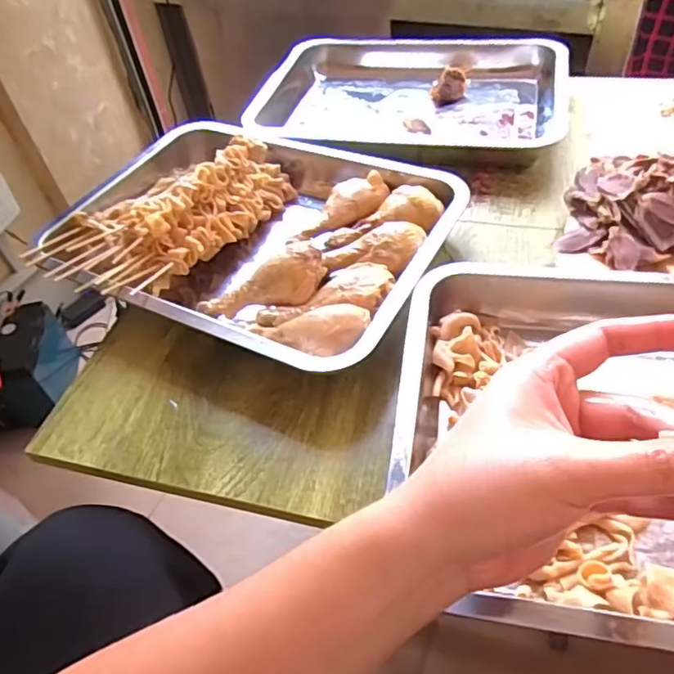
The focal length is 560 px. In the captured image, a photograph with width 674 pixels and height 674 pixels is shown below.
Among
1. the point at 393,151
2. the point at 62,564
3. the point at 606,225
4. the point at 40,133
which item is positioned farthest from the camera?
the point at 40,133

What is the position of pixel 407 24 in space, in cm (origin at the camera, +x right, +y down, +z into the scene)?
(11.2, -49.6, 89.4)

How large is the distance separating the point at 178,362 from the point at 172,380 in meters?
0.016

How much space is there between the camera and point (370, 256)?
0.486 metres

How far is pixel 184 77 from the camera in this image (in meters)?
1.150

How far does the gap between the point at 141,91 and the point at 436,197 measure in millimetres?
1017

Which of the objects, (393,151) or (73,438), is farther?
(393,151)

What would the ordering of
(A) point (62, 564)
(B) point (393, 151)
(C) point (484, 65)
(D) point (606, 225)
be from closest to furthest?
(A) point (62, 564)
(D) point (606, 225)
(B) point (393, 151)
(C) point (484, 65)

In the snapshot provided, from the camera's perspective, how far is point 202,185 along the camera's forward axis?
0.527 metres

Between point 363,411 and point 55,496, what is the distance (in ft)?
3.020

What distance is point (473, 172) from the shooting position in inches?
23.96

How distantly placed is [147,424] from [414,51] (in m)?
0.633

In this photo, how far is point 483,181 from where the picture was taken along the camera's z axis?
597 mm

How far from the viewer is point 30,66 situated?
3.451ft

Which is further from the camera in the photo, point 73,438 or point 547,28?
point 547,28

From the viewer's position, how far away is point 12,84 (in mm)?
1034

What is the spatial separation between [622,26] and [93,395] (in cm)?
81.1

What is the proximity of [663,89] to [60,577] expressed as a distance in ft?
2.553

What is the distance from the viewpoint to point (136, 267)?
1.610ft

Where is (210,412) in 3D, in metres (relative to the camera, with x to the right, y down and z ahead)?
(-0.097, 0.058, 0.432)

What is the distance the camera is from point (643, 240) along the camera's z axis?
18.40 inches

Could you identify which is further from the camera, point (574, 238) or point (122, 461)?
point (574, 238)

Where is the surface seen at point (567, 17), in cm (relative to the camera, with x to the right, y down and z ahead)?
(32.2, -44.6, 78.8)
